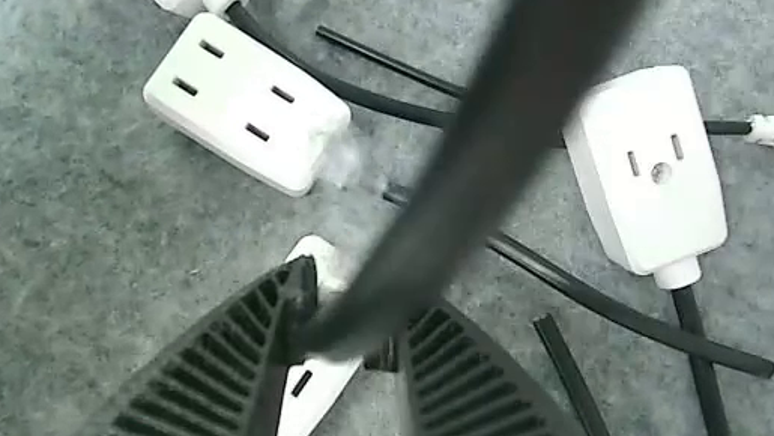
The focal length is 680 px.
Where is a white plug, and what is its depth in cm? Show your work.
Location: (636, 140)
Edge pixels: (619, 77), (679, 287)
Size in pixels = sqrt((679 - 619)**2 + (287 - 77)**2) = 218 px
Physical size ~ 5.8 cm
Depth = focal length * physical size / size in pixels = 680 * 5.8 / 218 = 18.1 cm
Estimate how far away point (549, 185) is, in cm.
19.5
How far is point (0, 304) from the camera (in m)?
0.181
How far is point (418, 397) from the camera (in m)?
0.096
